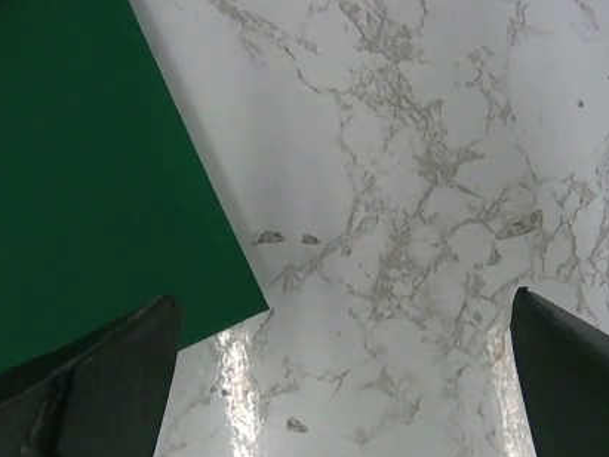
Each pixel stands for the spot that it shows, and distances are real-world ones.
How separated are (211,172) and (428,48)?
0.13 m

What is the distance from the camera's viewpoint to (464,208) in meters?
0.29

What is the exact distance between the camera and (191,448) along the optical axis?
280 mm

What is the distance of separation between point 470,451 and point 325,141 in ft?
0.55

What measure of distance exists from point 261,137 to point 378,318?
10.7 cm

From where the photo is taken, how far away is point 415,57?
295 mm

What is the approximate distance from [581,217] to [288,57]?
0.556 feet

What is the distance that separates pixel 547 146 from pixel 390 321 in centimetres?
12.0

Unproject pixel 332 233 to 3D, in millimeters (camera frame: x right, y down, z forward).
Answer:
(14, 3, 288)

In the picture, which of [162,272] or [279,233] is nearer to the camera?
[162,272]

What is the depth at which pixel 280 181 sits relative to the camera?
29.1 centimetres

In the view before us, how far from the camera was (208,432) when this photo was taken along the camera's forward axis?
0.28 m

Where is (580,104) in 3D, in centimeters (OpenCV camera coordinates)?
(14.2, -6.4, 28.9)

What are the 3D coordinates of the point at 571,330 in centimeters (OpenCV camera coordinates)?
(5.2, 2.0, 10.9)

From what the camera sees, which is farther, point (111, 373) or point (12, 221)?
point (12, 221)

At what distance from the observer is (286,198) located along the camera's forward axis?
290 mm

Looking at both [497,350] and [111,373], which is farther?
[497,350]

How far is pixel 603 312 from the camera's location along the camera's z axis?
277 mm

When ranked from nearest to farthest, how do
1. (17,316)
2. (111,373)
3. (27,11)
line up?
(111,373)
(17,316)
(27,11)

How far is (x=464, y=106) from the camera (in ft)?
0.96

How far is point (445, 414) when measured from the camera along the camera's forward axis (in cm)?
27.6

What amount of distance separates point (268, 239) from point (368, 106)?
0.08m

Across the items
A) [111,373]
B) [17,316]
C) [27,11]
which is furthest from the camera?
[27,11]
